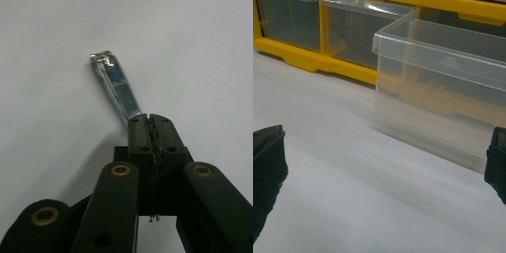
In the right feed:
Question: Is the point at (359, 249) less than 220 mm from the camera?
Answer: yes

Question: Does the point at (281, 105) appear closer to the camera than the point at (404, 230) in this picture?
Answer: no

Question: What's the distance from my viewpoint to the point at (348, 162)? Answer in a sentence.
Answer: The point at (348, 162) sits about 215 mm away.

